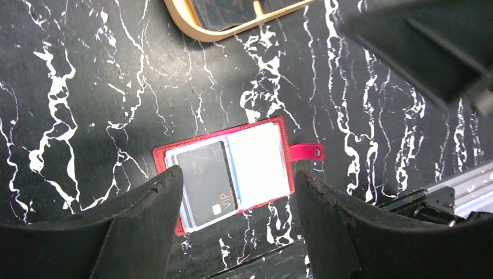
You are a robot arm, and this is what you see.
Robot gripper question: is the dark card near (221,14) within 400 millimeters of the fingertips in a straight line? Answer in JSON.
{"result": true}
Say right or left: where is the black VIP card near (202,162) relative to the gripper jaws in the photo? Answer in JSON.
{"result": "left"}
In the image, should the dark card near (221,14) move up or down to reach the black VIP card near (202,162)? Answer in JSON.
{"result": "down"}
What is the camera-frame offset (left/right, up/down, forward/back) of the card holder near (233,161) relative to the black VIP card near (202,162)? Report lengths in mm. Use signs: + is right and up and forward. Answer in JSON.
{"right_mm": 33, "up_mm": 0, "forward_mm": 17}
